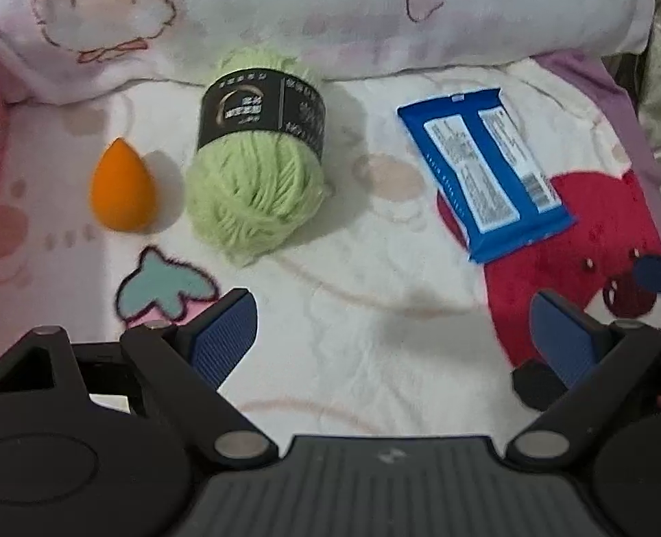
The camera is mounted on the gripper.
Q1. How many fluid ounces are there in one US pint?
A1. 16 fluid ounces

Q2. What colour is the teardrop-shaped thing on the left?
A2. Orange

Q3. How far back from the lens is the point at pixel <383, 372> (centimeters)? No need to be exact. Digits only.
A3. 27

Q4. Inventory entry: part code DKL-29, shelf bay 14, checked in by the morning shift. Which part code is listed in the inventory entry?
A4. DKL-29

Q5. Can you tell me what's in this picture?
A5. A black gripper with blue pads reaches over a patterned, light-coloured fabric on which lie a ball of green yarn, an orange teardrop-shaped object and a blue packet.

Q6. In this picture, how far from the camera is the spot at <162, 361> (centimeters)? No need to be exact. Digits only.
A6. 8

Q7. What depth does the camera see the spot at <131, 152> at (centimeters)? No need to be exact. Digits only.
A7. 26

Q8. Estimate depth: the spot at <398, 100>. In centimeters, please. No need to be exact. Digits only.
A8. 34

